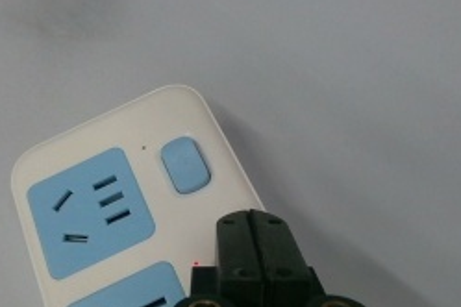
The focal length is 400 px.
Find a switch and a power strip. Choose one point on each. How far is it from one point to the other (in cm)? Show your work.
Switch: at (184, 163), depth ≈ 12.2 cm
Power strip: at (112, 233), depth ≈ 11.9 cm
Offset across the image ≈ 3.0 cm
Depth offset = 12.2 - 11.9 = 0.3 cm
Straight-line distance = √(offset across the image² + depth offset²) = √(3.0² + 0.3²) = 3.0 cm
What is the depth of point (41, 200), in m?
0.13
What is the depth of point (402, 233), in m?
0.14
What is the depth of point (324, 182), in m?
0.15
